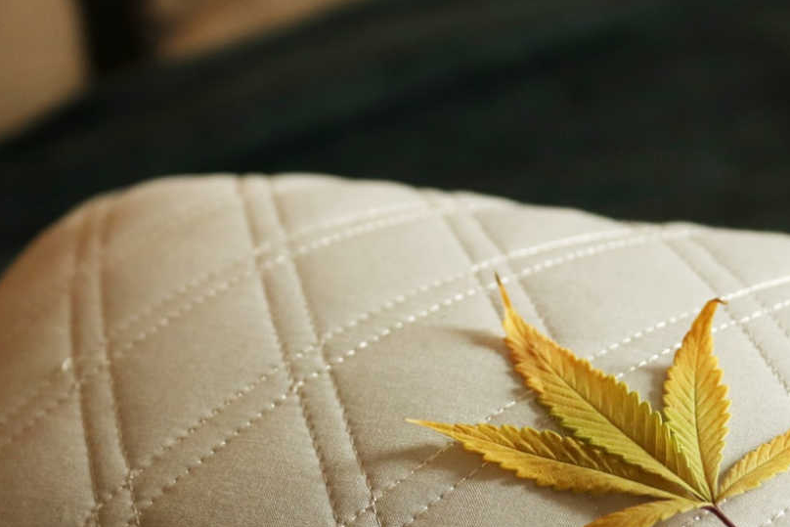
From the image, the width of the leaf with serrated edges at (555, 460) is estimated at 1.3 centimetres.
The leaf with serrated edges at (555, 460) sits 32.6 centimetres from the camera.
